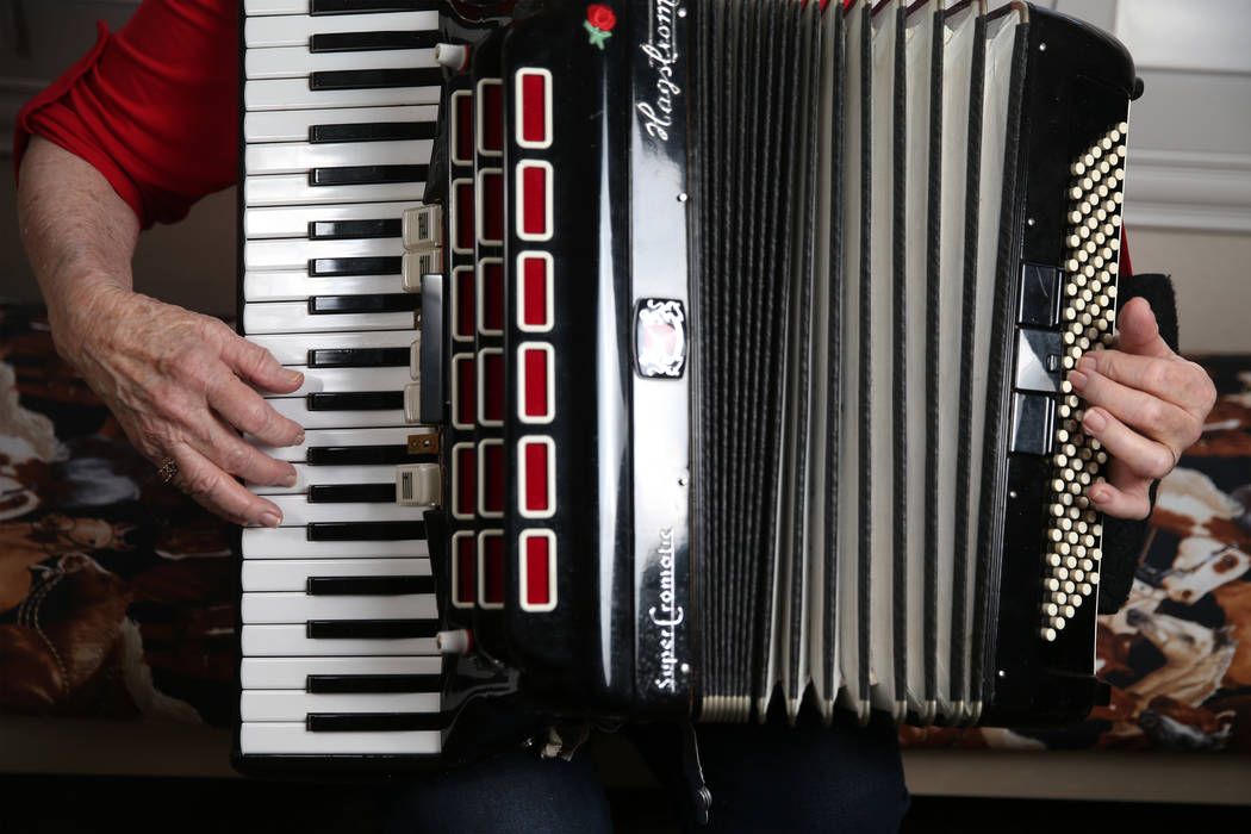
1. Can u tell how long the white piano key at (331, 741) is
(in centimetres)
Roughly 12.0 centimetres
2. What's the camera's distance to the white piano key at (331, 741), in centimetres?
Roughly 75.9 centimetres
